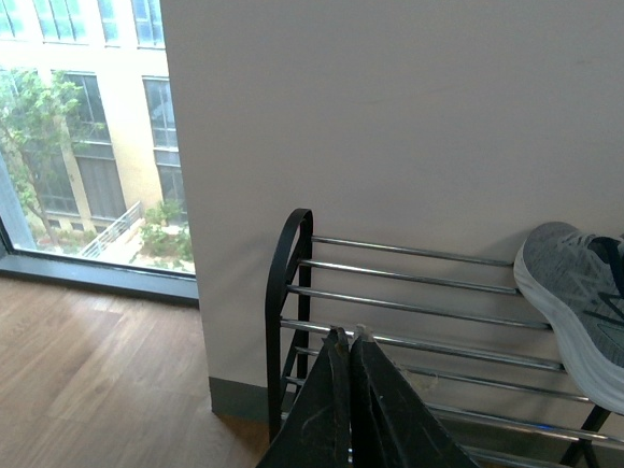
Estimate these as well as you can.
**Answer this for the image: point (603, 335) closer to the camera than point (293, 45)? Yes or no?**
Yes.

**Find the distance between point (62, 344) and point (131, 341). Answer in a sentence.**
The vector from point (62, 344) to point (131, 341) has a length of 17.2 centimetres.

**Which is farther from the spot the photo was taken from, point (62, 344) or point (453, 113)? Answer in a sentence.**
Between point (453, 113) and point (62, 344), the one that lies farther from the camera is point (62, 344).

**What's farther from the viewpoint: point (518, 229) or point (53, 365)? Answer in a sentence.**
Of point (518, 229) and point (53, 365), the one sitting further away is point (53, 365).

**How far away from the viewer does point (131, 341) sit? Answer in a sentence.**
From where the picture was taken, point (131, 341) is about 108.5 centimetres away.

